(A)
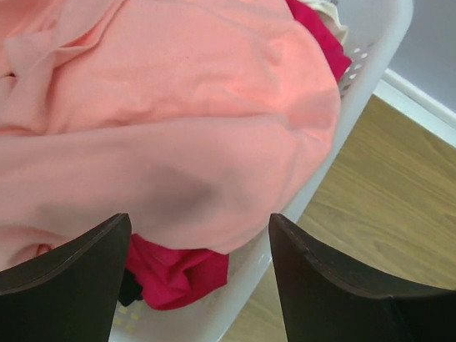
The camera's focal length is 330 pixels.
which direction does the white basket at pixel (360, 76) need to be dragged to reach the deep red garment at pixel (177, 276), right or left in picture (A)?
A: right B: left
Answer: B
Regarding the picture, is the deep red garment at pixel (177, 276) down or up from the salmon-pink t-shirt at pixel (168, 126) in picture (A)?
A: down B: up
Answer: A
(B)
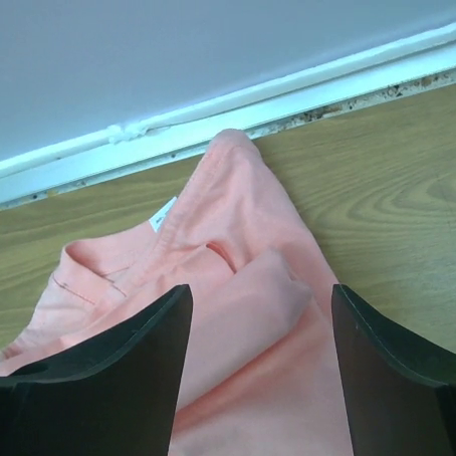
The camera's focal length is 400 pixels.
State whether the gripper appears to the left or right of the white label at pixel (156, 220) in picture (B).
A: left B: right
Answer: B
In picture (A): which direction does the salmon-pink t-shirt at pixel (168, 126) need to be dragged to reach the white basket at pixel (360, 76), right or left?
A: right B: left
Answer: A
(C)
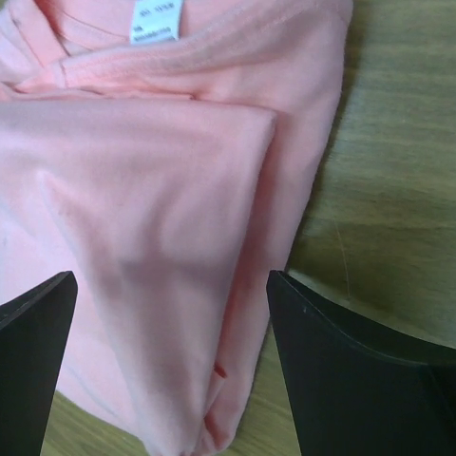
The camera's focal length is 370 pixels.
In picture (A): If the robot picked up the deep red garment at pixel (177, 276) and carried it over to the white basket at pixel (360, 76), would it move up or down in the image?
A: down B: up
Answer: B
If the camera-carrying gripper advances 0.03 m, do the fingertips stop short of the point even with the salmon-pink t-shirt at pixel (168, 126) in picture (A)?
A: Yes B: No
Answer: A
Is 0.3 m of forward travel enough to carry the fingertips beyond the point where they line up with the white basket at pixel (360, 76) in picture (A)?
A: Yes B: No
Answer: A
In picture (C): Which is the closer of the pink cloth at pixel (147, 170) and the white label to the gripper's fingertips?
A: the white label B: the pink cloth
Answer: B
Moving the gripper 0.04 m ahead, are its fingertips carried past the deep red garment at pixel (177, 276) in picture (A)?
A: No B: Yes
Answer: B
